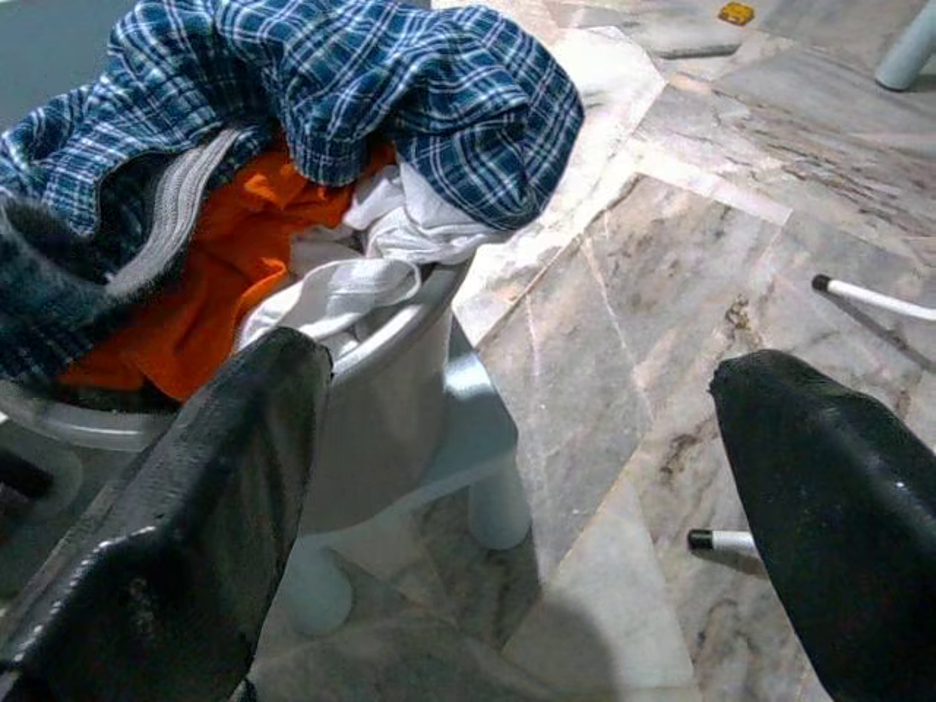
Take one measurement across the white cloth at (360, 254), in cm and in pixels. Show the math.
Actual size ≈ 12.9 cm
Endpoints: (240, 331), (444, 202)
Size in pixels = √((444 − 240)² + (331 − 202)²) = 241 px
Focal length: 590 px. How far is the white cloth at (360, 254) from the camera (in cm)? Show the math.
Depth = focal length × actual size / size in pixels = 590 × 12.9 / 241 = 31.6 cm
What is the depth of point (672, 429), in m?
0.92
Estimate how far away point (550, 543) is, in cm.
83.4
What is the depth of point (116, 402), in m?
0.30
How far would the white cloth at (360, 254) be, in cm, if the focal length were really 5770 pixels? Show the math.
Depth = focal length × actual size / size in pixels = 5770 × 12.9 / 241 = 308.9 cm
